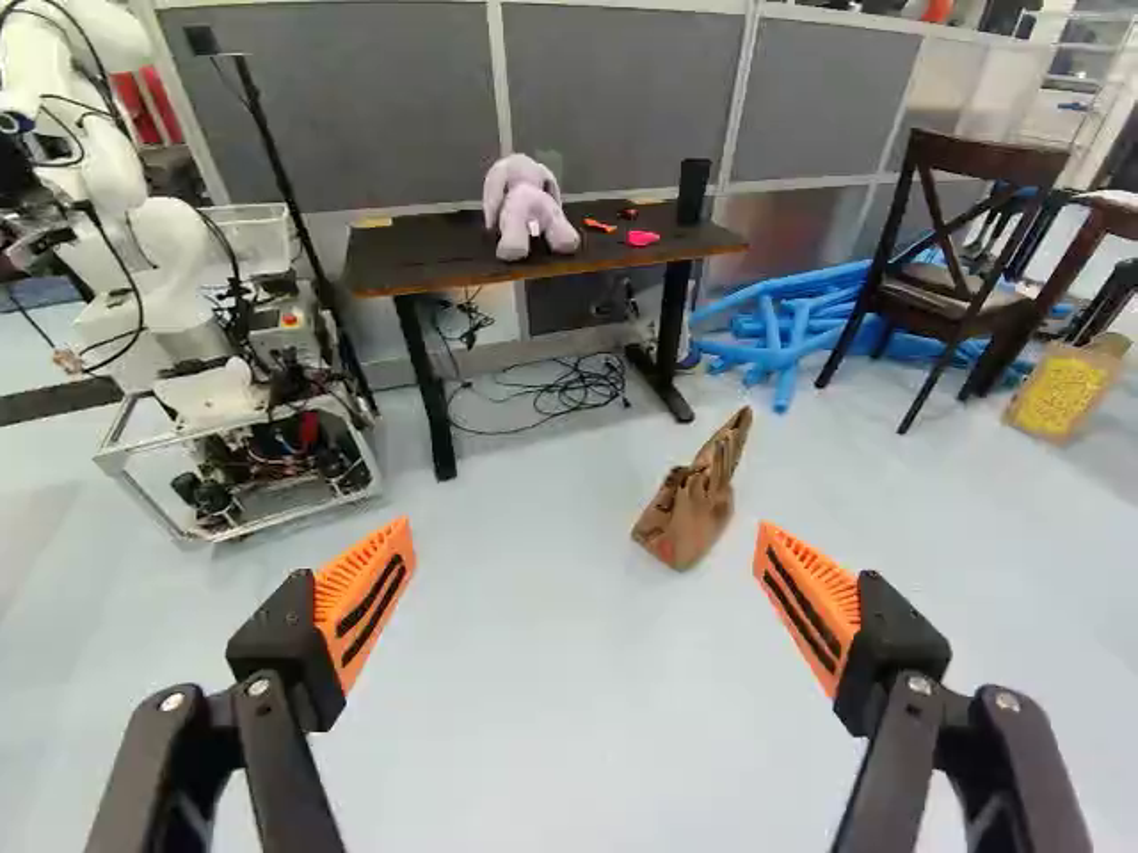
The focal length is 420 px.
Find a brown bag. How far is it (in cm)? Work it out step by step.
Pixel: (685, 516)
Endpoints: (659, 557), (751, 416)
Span in the image = sqrt((751 - 659)^2 + (557 - 416)^2) = 168 px
True span: about 44.9 cm
Depth = focal length * true span / span in the image = 420 * 44.9 / 168 = 112.2 cm
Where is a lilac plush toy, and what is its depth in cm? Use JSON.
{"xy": [520, 187], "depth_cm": 107.3}
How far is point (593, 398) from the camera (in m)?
1.722
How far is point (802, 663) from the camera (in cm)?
94.9
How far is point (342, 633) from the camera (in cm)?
12.5
